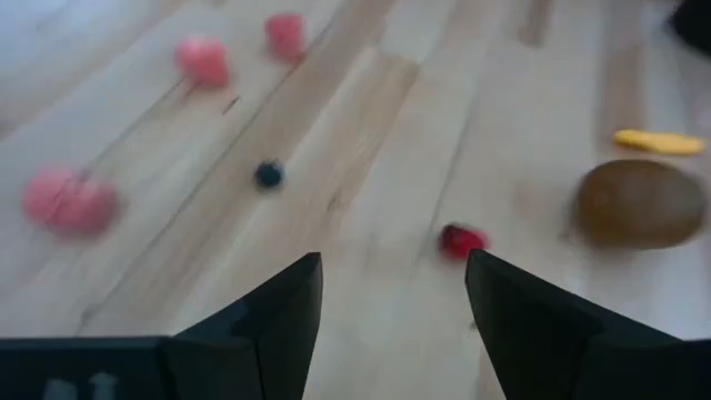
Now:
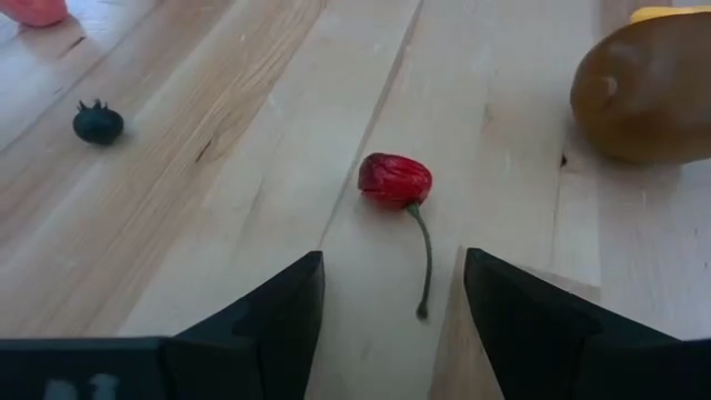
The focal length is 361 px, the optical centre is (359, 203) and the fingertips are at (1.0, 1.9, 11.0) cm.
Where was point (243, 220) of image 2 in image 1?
[362, 257]
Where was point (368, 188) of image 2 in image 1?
[445, 246]
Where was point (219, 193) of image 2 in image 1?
[345, 234]
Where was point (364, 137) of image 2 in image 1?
[437, 204]
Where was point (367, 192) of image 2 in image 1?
[444, 249]
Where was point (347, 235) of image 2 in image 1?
[427, 277]
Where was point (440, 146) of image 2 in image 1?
[487, 215]
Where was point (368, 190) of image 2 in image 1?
[445, 247]
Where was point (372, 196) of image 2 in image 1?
[447, 251]
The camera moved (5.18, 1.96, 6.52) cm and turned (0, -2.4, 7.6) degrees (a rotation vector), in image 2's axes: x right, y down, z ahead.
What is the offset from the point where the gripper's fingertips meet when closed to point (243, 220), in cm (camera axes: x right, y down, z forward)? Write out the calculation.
Match in image 1: (362, 257)
Lens distortion: small
Corrected for the turn = (362, 257) rotated by (0, 2.4, -7.6) degrees = (384, 255)
Disparity in x = 384 - 243 = 141 px
Pixels from centre = 384 - 359 = 25 px
Depth = (focal length * move right - pixels from centre * move ahead) / disparity = (361 * 5.18 - 25 * 6.52) / 141 = (1869.98 - 163) / 141 = 1706.98 / 141 = 12.1 cm
Right of the camera = (x - centre x) * depth / focal length = (243 - 359) * 12.1 / 361 = -3.9 cm
Down from the camera = (y - centre y) * depth / focal length = (220 - 203) * 12.1 / 361 = 0.6 cm
From the fingertips = (right, down, depth) - fingertips = (-3.9, 0.6, 12.1) - (1.0, 1.9, 11.0) = (-4.9, -1.3, 1.1) cm
Would closing now pinch that exact spot? no
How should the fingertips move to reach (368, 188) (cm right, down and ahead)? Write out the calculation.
Match in image 1: (445, 246)
Lens distortion: small
Corrected for the turn = (445, 246) rotated by (0, 2.4, -7.6) degrees = (466, 234)
Disparity in x = 466 - 368 = 98 px
Pixels from centre = 466 - 359 = 107 px
Depth = (focal length * move right - pixels from centre * move ahead) / disparity = (361 * 5.18 - 107 * 6.52) / 98 = (1869.98 - 697.64) / 98 = 1172.34 / 98 = 12.0 cm
Right of the camera = (x - centre x) * depth / focal length = (368 - 359) * 12.0 / 361 = 0.3 cm
Down from the camera = (y - centre y) * depth / focal length = (188 - 203) * 12.0 / 361 = -0.5 cm
From the fingertips = (right, down, depth) - fingertips = (0.3, -0.5, 12.0) - (1.0, 1.9, 11.0) = (-0.7, -2.4, 1.0) cm
Would closing now pinch that exact spot? no
